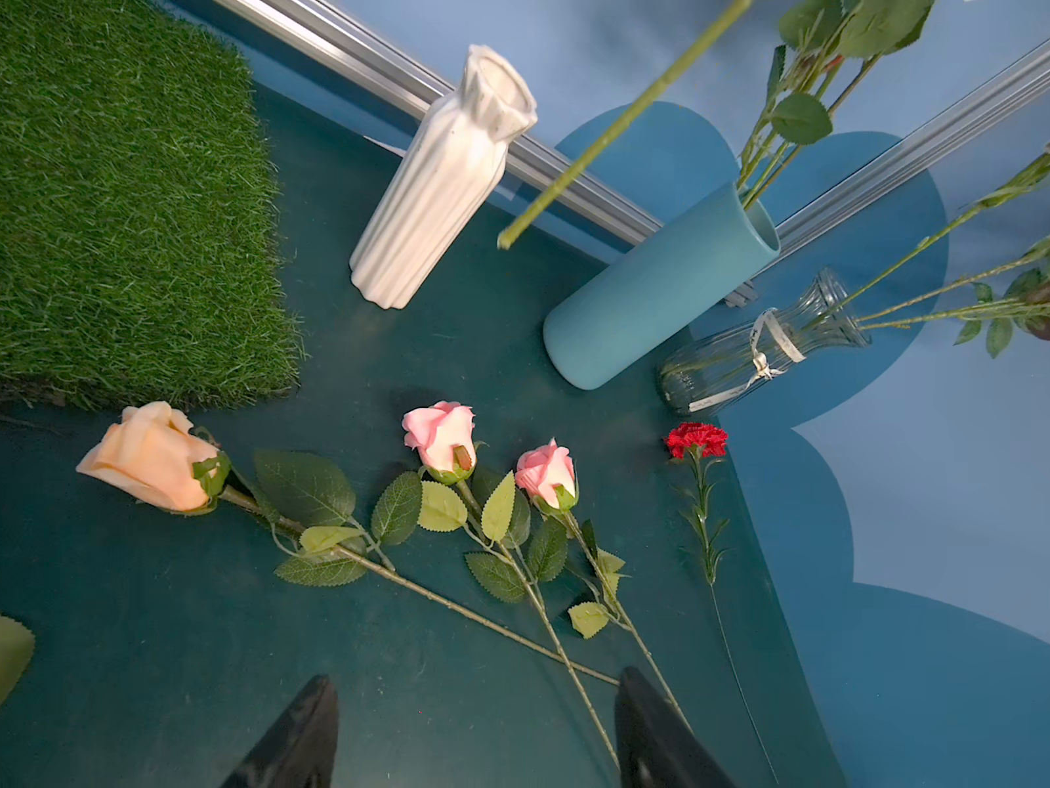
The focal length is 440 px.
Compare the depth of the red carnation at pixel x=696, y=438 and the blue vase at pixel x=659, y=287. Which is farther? The red carnation.
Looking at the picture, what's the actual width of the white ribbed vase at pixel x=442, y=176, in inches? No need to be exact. 2 in.
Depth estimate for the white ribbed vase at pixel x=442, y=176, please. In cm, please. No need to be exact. 27 cm.
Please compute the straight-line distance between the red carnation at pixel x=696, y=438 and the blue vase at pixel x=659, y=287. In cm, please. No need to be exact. 22 cm.
